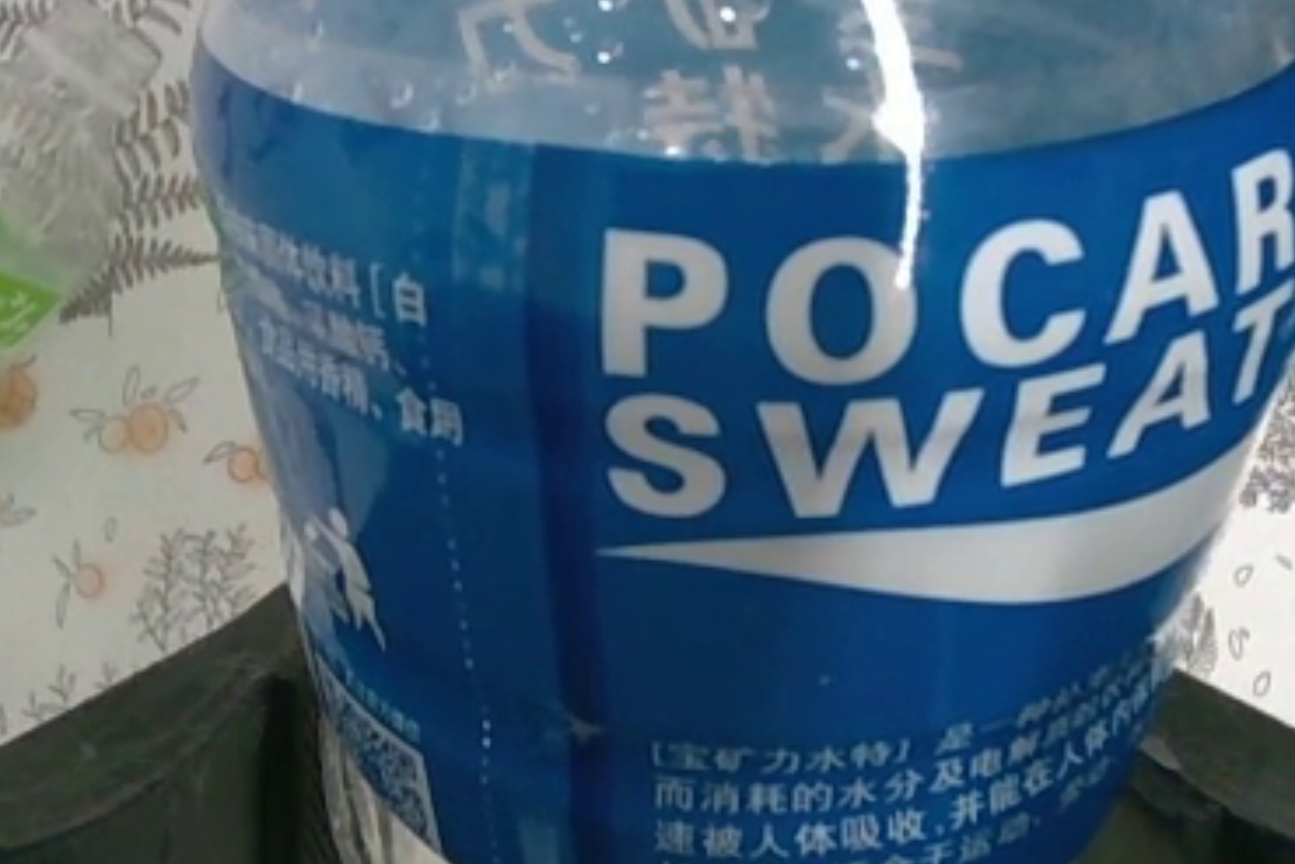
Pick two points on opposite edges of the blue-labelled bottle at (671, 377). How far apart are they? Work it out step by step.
True size ≈ 5.1 cm
Opposite edges: (250, 377), (1279, 377)
Size in the image = 1279 − 250 = 1029 px
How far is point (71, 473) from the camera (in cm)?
36.7
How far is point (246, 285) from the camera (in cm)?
6.8
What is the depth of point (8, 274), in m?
0.34
